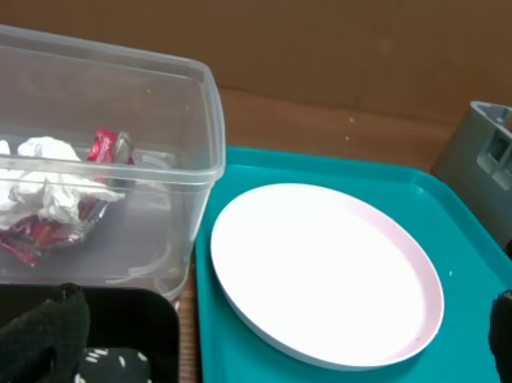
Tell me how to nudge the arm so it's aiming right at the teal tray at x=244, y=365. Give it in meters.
Left by 0.027m, down by 0.156m

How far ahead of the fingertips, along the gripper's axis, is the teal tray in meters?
0.105m

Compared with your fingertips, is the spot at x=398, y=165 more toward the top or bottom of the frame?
Top

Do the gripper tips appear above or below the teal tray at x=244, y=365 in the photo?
Above

